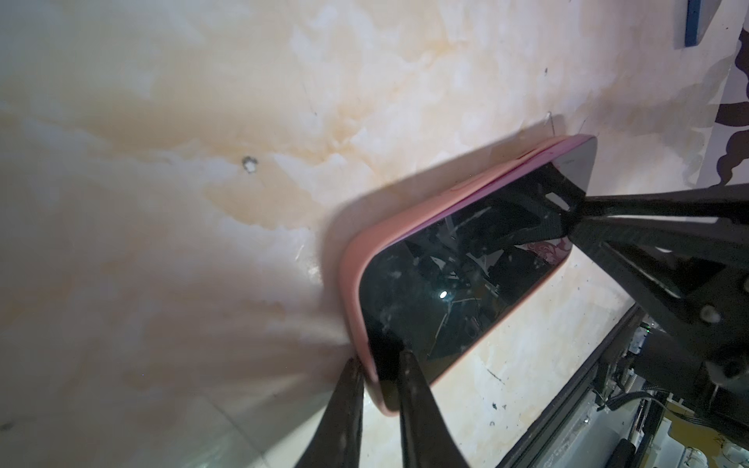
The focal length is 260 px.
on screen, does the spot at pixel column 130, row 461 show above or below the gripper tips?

below

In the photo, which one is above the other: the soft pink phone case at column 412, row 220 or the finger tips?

the soft pink phone case at column 412, row 220

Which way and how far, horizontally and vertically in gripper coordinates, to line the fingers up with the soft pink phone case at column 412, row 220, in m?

right: 0.012 / up: 0.051

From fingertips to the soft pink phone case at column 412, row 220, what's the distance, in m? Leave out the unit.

0.054

